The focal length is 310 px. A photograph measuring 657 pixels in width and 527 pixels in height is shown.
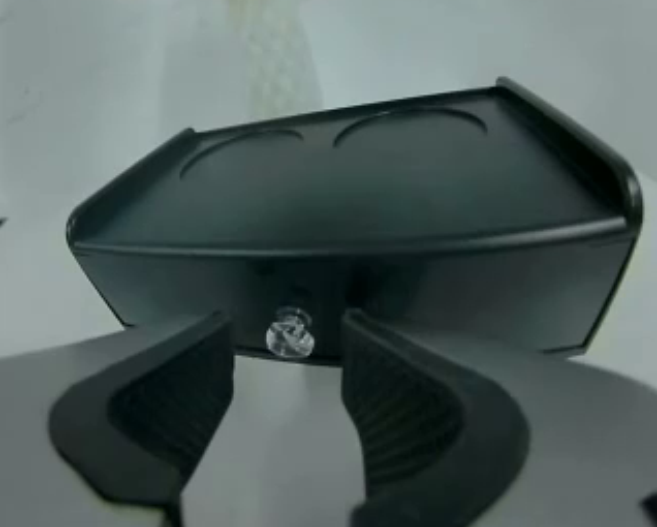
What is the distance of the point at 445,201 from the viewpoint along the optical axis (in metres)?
0.114

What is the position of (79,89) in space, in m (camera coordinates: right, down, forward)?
(-0.335, -0.212, 0.293)

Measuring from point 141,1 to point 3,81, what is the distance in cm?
27.1

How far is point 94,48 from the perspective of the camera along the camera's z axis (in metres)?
0.261

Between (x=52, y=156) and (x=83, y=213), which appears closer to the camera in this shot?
(x=83, y=213)

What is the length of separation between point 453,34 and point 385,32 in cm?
9.1

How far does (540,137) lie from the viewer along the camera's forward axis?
11.4cm

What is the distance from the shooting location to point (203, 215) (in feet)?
0.417

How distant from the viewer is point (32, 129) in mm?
315

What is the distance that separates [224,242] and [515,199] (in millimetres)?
102

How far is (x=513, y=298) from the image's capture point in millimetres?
115

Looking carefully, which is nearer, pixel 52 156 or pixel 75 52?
pixel 75 52

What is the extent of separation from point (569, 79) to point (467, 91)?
0.387 metres

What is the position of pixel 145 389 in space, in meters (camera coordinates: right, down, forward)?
(-0.042, 0.033, 0.070)

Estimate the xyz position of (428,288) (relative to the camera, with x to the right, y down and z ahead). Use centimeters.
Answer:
(3.5, 0.9, 11.3)

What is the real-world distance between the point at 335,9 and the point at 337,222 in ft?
1.030

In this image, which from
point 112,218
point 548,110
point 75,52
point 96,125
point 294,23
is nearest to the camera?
point 548,110

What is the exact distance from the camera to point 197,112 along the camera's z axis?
0.339 metres

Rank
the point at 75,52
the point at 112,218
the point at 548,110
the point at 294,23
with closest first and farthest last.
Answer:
the point at 548,110 < the point at 112,218 < the point at 294,23 < the point at 75,52

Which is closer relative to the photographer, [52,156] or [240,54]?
[240,54]

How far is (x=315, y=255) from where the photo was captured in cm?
10.8

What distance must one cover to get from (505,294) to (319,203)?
0.256 feet

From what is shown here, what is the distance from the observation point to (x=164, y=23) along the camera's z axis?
259mm
